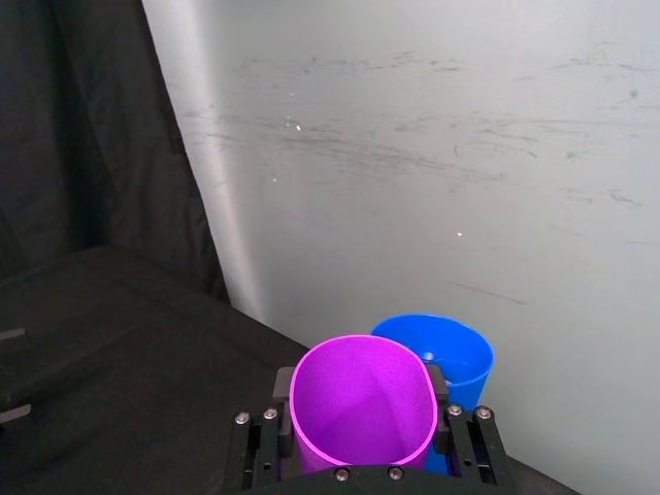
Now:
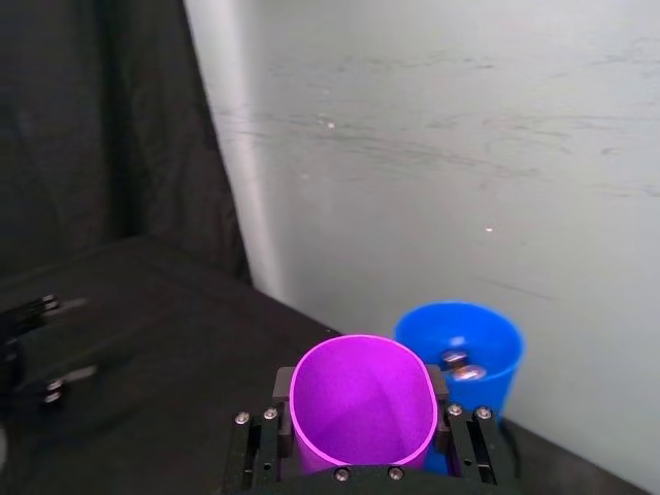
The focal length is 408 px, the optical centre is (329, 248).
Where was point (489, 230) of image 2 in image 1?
[458, 235]
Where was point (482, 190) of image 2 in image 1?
[451, 194]
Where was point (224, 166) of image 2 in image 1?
[191, 170]
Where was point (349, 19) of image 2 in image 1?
[312, 18]
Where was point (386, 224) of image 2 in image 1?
[357, 228]
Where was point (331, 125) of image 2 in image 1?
[298, 127]
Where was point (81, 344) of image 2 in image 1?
[32, 369]
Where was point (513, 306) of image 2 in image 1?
[485, 311]
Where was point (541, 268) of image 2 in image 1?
[512, 272]
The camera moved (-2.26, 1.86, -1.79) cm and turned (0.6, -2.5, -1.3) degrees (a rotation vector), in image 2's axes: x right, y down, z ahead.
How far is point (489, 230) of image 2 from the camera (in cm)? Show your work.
In image 1: (458, 235)
Lens distortion: small
Corrected for the turn = (458, 235) rotated by (-0.6, 2.5, 1.3) degrees = (478, 242)
Parallax in y = 242 - 230 = 12 px
Pixels from centre = 242 - 248 = -6 px
Depth = (focal length · move down - pixels from centre · move ahead) / parallax = (408 · 1.86 - (-6) · (-1.79)) / 12 = (758.88 - 10.74) / 12 = 748.14 / 12 = 62.3 cm
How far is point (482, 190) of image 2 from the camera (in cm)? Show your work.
In image 1: (451, 194)
Lens distortion: small
Corrected for the turn = (451, 194) rotated by (-0.6, 2.5, 1.3) degrees = (472, 201)
Parallax in y = 201 - 190 = 11 px
Pixels from centre = 201 - 248 = -47 px
Depth = (focal length · move down - pixels from centre · move ahead) / parallax = (408 · 1.86 - (-47) · (-1.79)) / 11 = (758.88 - 84.13) / 11 = 674.75 / 11 = 61.3 cm
